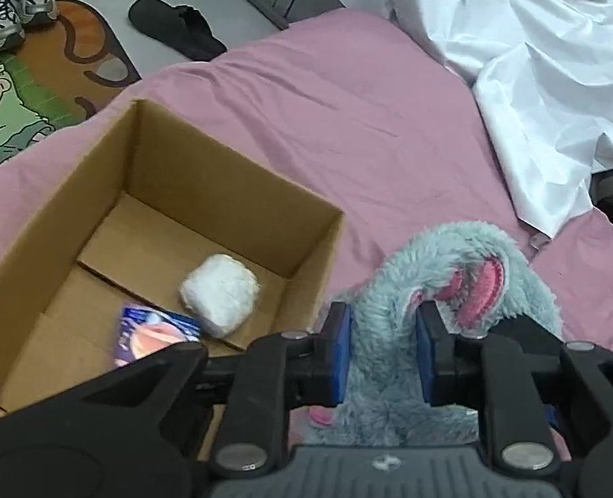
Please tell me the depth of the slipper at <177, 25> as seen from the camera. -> 1.057 metres.
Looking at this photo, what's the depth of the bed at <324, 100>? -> 0.486 metres.
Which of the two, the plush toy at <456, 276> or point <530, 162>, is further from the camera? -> Point <530, 162>.
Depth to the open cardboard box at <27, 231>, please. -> 0.213 metres.
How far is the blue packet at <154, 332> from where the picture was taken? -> 0.281 metres.
